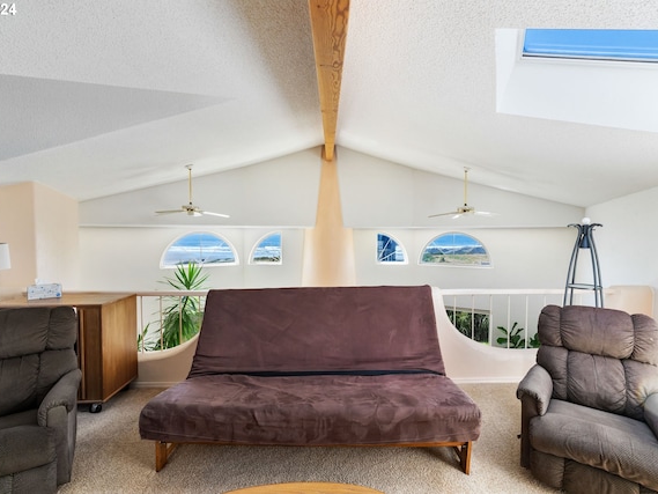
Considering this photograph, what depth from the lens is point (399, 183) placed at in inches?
230

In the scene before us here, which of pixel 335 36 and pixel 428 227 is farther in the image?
pixel 428 227

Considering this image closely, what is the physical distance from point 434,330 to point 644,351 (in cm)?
128

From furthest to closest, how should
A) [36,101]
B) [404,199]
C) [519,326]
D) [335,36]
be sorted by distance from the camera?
1. [519,326]
2. [404,199]
3. [36,101]
4. [335,36]

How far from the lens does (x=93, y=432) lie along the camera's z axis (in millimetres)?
2333

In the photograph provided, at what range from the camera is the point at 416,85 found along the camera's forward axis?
2487 mm

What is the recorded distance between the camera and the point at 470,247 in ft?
25.9

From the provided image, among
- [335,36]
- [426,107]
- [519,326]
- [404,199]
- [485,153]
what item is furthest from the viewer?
[519,326]

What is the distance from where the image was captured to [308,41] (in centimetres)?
225

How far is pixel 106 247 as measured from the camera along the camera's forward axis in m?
6.66

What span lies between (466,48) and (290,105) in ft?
6.40

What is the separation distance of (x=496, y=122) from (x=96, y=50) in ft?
9.48

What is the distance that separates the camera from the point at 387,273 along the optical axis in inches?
335

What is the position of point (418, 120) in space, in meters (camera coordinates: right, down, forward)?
(0.91, -1.29, 3.30)

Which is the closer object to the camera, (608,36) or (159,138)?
(608,36)

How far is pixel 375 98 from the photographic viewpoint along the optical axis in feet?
9.97

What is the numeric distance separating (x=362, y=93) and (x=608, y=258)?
392cm

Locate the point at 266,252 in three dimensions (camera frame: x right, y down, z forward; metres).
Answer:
(-1.58, 0.15, 8.26)

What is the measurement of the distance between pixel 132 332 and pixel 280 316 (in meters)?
1.51

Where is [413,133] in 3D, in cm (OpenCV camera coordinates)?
(99, -132, 376)

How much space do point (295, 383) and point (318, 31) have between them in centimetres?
209

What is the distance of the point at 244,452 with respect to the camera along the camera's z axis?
2.10m
